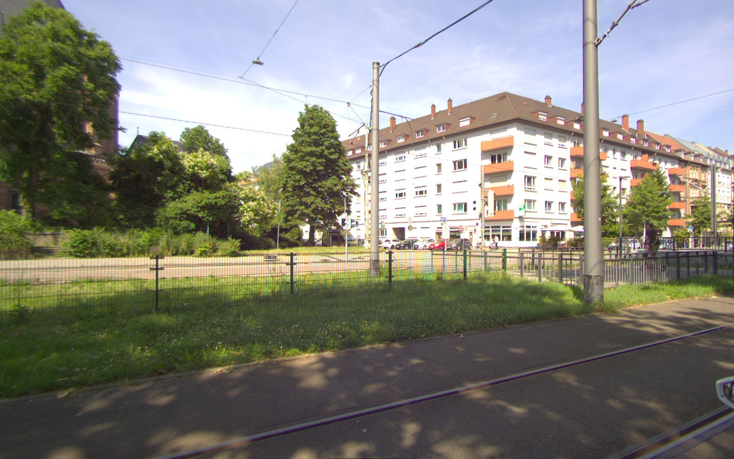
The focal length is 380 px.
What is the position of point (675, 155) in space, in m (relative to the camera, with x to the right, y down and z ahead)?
(55.13, -13.32, 67.90)

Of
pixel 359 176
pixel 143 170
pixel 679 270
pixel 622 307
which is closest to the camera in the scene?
pixel 622 307

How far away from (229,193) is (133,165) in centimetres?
959

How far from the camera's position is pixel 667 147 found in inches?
2773

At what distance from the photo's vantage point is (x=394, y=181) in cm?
6093

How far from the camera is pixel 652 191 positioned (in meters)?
44.6

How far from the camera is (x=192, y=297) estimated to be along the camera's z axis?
818cm

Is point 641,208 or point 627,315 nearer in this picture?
point 627,315

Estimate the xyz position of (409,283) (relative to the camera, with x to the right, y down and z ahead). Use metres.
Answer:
(1.05, 1.30, 9.92)

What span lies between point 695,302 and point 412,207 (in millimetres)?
50029

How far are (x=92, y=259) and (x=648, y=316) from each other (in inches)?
1055

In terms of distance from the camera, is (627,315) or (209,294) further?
(209,294)

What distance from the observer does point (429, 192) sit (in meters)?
55.6

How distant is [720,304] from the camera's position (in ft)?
26.2

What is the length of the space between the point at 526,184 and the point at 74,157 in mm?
46554

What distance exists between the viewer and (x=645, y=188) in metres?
44.0

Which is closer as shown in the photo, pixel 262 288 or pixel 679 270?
pixel 262 288

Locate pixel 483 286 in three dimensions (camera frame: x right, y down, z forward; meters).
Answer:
(2.90, 1.33, 9.60)

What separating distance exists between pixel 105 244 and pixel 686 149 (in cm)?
9186

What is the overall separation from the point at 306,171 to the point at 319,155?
7.38 ft

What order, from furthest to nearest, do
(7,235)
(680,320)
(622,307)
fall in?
1. (7,235)
2. (622,307)
3. (680,320)

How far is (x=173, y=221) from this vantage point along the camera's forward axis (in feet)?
100

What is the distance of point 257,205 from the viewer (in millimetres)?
32525
